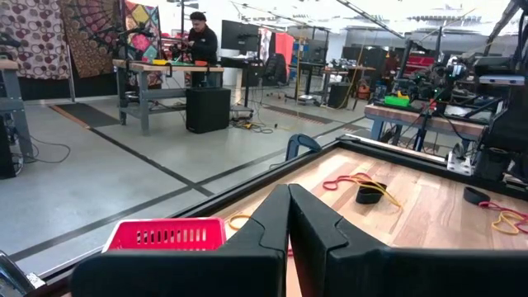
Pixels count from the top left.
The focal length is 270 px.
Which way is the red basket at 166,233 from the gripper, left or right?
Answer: left
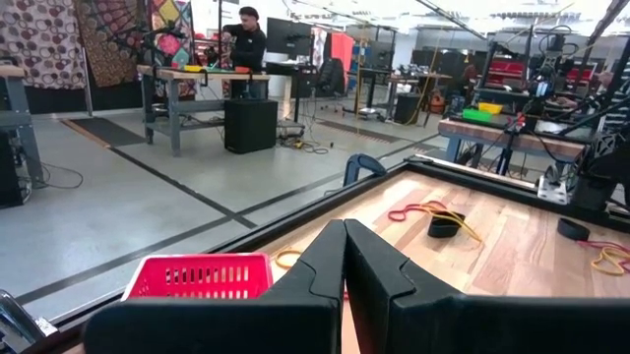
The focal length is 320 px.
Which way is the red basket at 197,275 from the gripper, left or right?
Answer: left
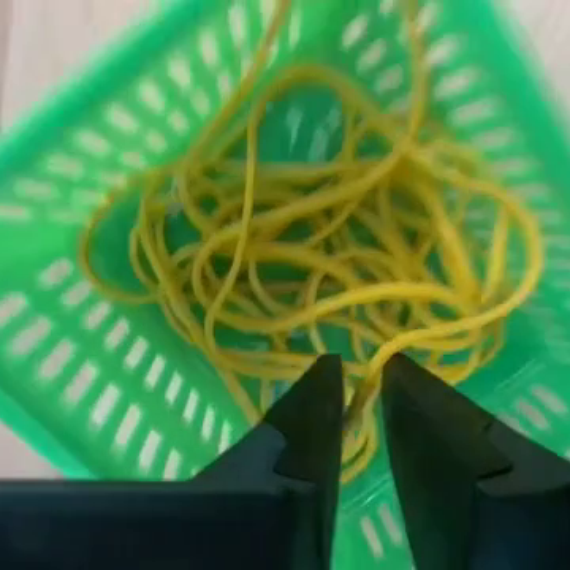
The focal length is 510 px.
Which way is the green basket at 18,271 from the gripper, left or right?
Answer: left
